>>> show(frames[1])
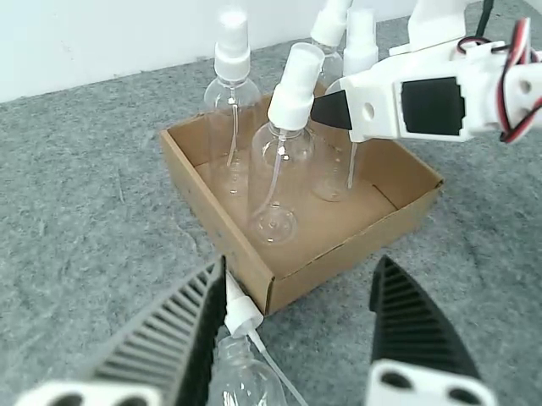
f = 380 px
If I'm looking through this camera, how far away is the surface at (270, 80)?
about 437 millimeters
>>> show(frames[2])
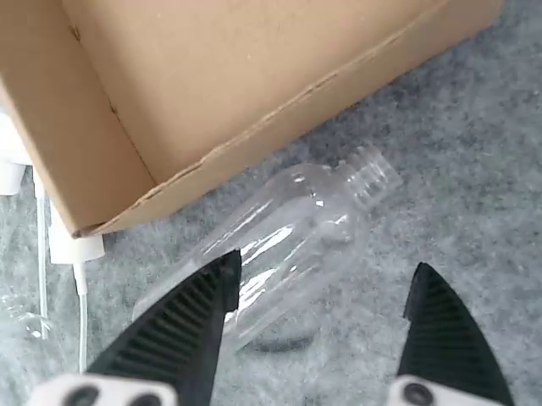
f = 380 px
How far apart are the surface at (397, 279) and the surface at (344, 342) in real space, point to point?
about 34 millimeters
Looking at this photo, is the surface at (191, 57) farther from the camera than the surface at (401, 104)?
yep
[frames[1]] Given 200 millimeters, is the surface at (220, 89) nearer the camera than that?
nope
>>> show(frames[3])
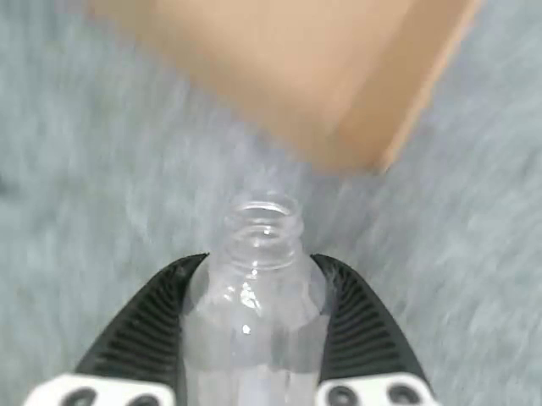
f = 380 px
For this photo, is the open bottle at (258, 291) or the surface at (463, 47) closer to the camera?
the open bottle at (258, 291)
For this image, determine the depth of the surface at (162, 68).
about 177 millimeters
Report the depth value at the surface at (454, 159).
about 236 millimeters
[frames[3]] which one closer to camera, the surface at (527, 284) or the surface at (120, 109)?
the surface at (120, 109)
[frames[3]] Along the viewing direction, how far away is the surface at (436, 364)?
about 228 millimeters
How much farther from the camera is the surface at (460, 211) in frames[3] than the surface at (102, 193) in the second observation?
88 millimeters
